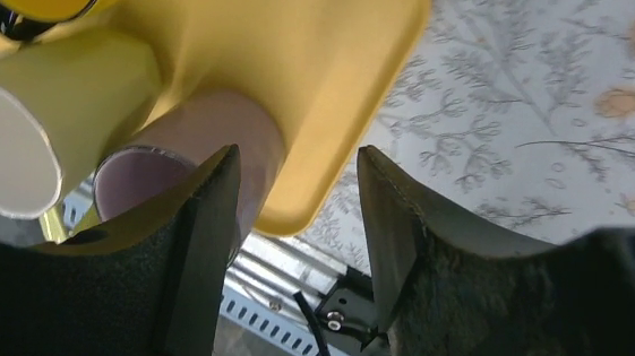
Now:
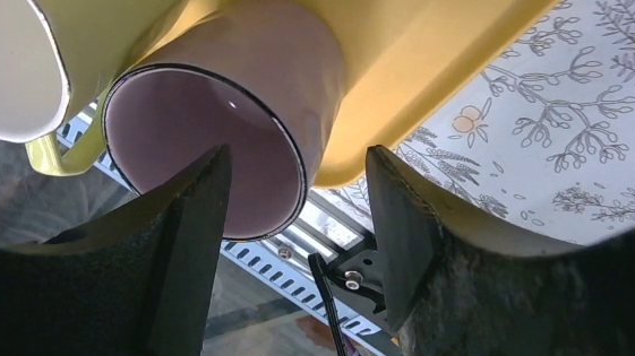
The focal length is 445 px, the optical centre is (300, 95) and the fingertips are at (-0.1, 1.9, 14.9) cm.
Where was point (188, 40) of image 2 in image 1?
[152, 129]
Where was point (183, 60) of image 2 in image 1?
[149, 143]
